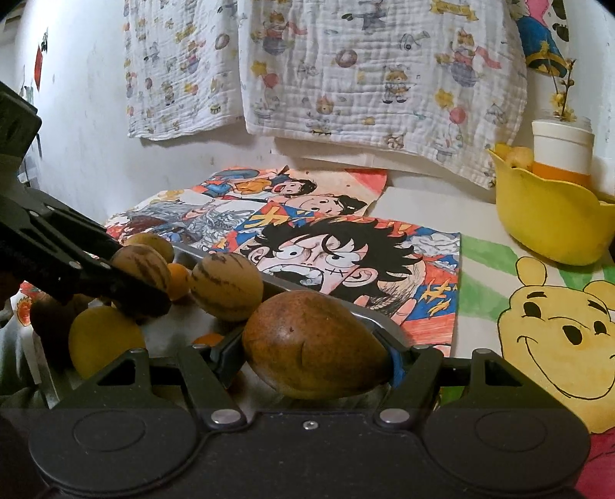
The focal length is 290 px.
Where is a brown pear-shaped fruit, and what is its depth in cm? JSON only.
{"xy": [304, 344], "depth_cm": 10.5}
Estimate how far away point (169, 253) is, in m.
0.266
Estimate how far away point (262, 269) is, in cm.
27.9
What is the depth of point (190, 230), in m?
0.368
